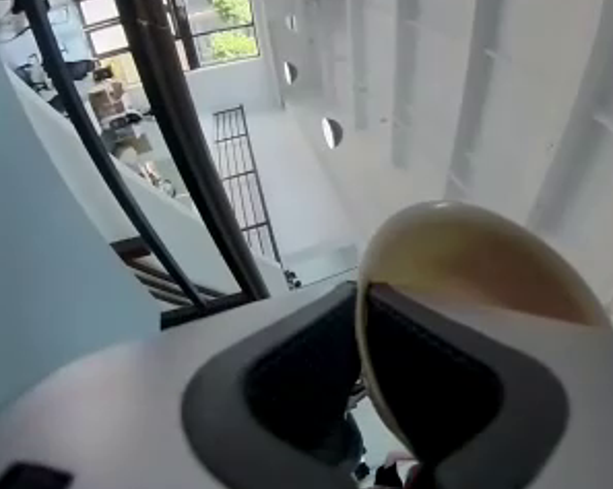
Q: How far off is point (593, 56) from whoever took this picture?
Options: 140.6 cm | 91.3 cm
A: 140.6 cm
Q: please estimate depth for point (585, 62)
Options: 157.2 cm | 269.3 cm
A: 157.2 cm
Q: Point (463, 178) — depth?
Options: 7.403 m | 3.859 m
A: 3.859 m
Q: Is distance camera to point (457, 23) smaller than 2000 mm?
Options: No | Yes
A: No
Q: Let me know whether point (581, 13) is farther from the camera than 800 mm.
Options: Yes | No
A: Yes
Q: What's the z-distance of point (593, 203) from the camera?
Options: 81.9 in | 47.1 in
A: 81.9 in
